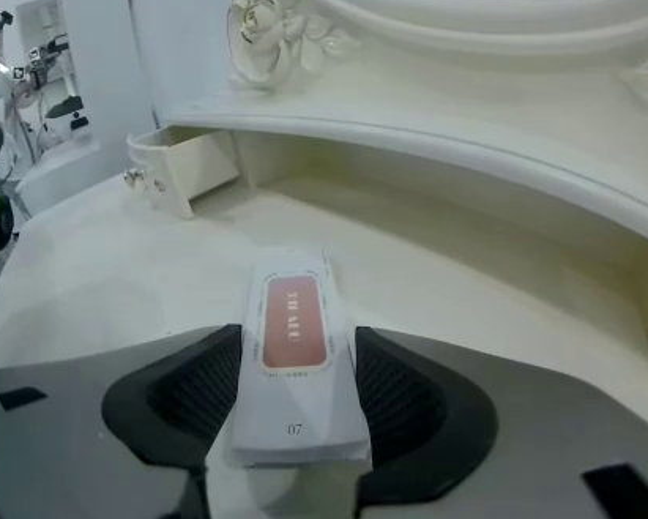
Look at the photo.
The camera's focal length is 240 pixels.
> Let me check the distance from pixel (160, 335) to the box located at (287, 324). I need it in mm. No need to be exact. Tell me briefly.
~85 millimetres
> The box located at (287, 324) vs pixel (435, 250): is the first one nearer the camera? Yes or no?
Yes
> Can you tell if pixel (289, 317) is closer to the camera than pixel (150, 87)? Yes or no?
Yes
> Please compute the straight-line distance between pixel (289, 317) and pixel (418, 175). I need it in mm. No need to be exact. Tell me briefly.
Close to 182 millimetres.
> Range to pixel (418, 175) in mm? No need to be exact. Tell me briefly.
It's roughly 215 millimetres from the lens.
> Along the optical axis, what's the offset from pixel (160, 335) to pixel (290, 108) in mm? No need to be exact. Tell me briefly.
Close to 40 millimetres.
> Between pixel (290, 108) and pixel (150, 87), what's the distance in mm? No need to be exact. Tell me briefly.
896 millimetres or so.
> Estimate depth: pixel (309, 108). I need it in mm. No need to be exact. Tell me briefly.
Somewhere near 165 millimetres.
